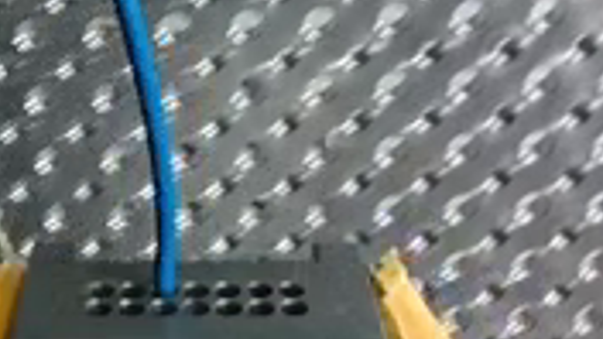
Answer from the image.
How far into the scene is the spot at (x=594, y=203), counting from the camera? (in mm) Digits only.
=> 313
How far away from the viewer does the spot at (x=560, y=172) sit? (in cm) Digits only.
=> 30.8
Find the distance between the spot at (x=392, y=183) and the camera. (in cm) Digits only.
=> 30.8
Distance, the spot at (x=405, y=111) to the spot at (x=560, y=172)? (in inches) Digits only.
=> 1.9
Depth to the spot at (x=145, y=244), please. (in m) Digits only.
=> 0.316
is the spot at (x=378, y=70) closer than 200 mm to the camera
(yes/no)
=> no
